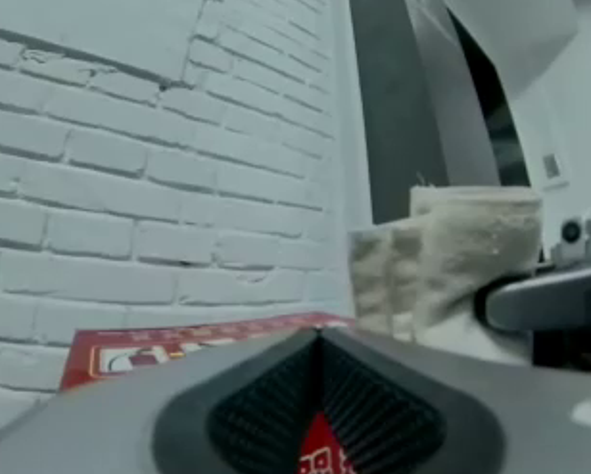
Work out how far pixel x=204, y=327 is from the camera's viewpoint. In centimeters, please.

The depth is 36.9 cm.

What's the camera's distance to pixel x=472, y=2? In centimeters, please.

Around 159.4 cm.

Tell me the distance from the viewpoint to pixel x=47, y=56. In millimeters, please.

317 mm, roughly.

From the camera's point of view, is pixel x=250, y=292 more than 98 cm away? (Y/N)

N.

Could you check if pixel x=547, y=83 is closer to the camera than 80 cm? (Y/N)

N.

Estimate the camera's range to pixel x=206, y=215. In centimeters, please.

Approximately 46.8 cm.

